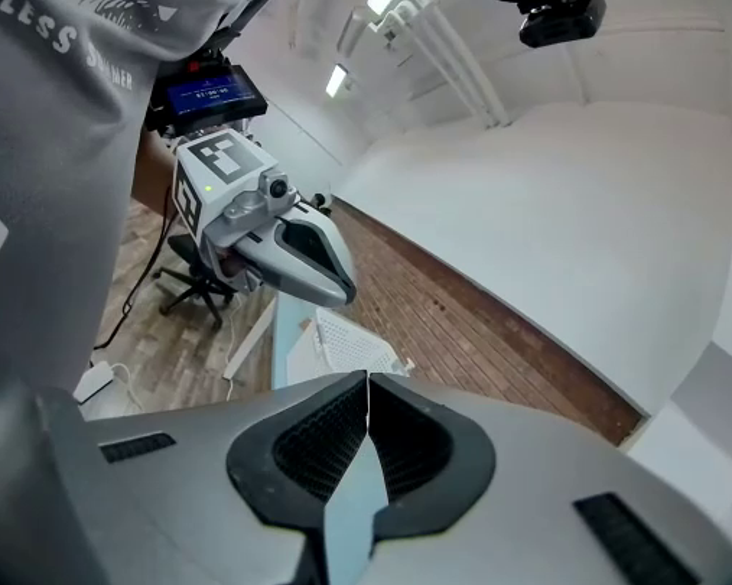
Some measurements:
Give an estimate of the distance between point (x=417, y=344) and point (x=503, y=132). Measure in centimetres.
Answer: 177.4 cm
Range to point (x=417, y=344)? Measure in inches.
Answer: 49.7 in
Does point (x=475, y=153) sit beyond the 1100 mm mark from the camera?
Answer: Yes
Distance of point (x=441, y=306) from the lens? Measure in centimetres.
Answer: 126.5 cm
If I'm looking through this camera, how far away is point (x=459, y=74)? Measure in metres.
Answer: 1.130 m
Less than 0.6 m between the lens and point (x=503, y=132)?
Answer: No
